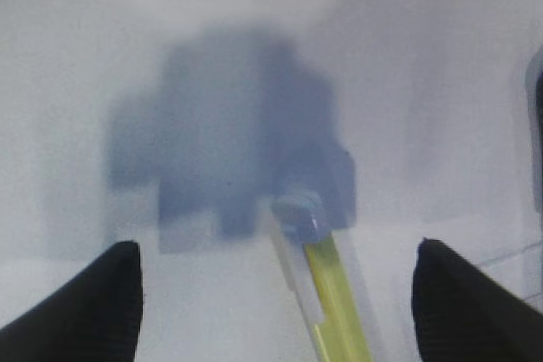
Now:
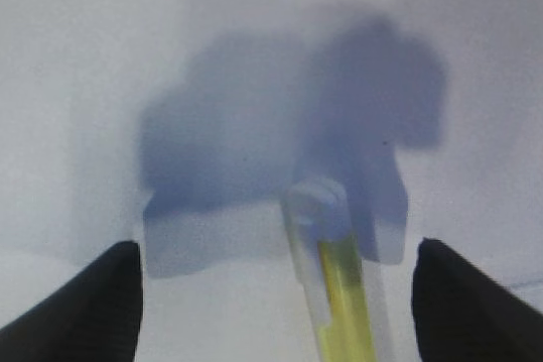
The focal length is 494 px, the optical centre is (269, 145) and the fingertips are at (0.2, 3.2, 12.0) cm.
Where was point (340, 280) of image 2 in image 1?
[326, 278]
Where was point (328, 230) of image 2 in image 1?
[311, 233]
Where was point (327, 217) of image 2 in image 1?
[309, 222]
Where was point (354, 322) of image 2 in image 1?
[345, 316]
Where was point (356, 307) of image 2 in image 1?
[344, 301]
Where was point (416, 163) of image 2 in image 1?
[375, 166]
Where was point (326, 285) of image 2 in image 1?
[315, 284]
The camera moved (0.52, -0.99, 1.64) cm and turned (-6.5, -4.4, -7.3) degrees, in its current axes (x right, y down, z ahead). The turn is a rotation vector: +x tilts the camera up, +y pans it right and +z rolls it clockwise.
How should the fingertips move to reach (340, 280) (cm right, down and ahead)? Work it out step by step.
Same point in image 1: (326, 278)
Lens distortion: small
Corrected for the turn = (326, 278) rotated by (6.5, 4.4, 7.3) degrees = (349, 229)
Disparity in y = 229 - 280 = -51 px
Pixels from centre = 229 - 145 = 84 px
Depth = (focal length * move down - pixels from centre * move ahead) / disparity = (494 * (-0.99) - 84 * 1.64) / (-51) = (-489.06 - 137.76) / (-51) = -626.82 / (-51) = 12.3 cm
Right of the camera = (x - centre x) * depth / focal length = (340 - 269) * 12.3 / 494 = 1.8 cm
Down from the camera = (y - centre y) * depth / focal length = (280 - 145) * 12.3 / 494 = 3.4 cm
Offset = (right, down, depth) - fingertips = (1.8, 3.4, 12.3) - (0.2, 3.2, 12.0) = (1.6, 0.2, 0.3) cm
Would the fingertips close on that exact spot? yes
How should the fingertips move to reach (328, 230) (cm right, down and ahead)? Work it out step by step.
Same point in image 1: (311, 233)
Lens distortion: small
Corrected for the turn = (311, 233) rotated by (6.5, 4.4, 7.3) degrees = (341, 184)
Disparity in y = 184 - 230 = -46 px
Pixels from centre = 184 - 145 = 39 px
Depth = (focal length * move down - pixels from centre * move ahead) / disparity = (494 * (-0.99) - 39 * 1.64) / (-46) = (-489.06 - 63.96) / (-46) = -553.02 / (-46) = 12.0 cm
Right of the camera = (x - centre x) * depth / focal length = (328 - 269) * 12.0 / 494 = 1.4 cm
Down from the camera = (y - centre y) * depth / focal length = (230 - 145) * 12.0 / 494 = 2.1 cm
Offset = (right, down, depth) - fingertips = (1.4, 2.1, 12.0) - (0.2, 3.2, 12.0) = (1.2, -1.1, 0.0) cm
Would the fingertips close on that exact spot? maybe
